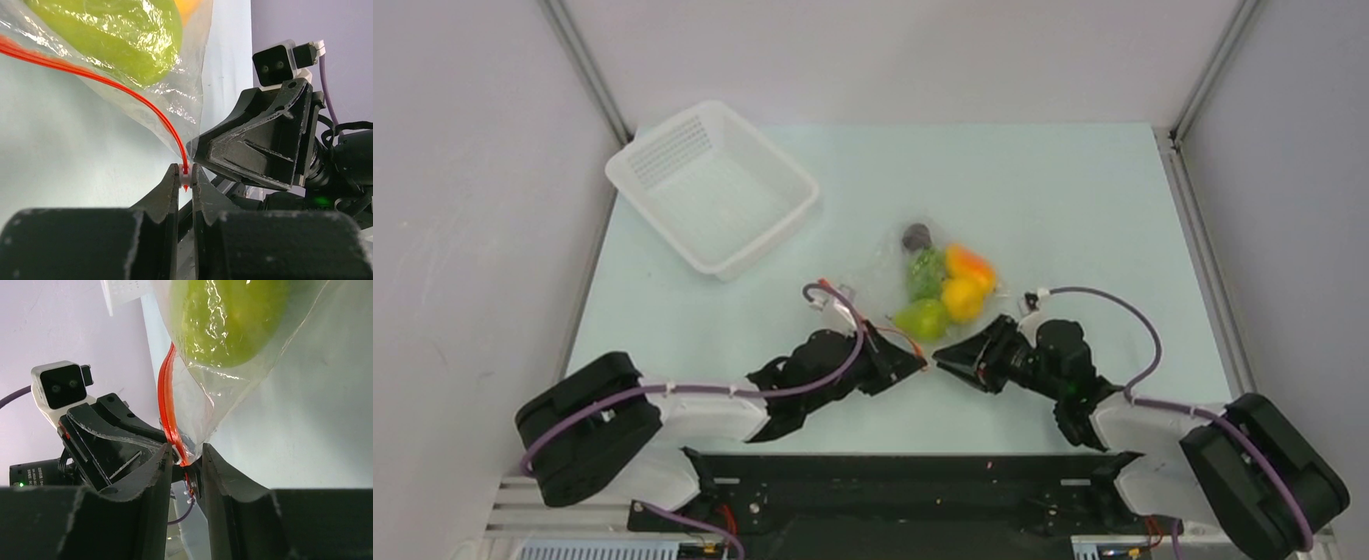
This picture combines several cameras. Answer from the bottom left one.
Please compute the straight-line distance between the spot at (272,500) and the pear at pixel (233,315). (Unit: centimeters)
10.8 cm.
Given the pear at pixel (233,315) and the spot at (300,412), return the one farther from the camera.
The spot at (300,412).
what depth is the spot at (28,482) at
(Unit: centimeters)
22.6 cm.
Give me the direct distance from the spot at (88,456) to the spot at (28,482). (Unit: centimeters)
8.0 cm.
